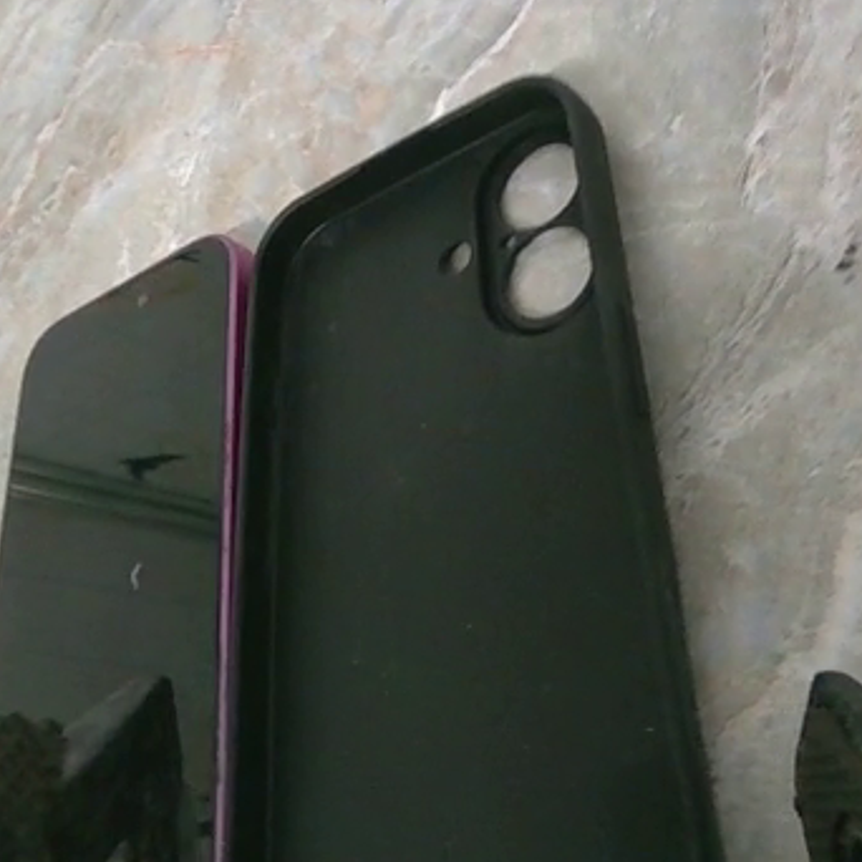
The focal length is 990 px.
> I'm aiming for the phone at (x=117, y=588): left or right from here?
left
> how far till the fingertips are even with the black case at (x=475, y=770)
about 24 mm
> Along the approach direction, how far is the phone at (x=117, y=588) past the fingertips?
about 75 mm
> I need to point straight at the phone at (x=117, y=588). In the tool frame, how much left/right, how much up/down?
68 mm to the left, 43 mm down
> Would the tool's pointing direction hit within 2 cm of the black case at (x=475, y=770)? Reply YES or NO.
NO
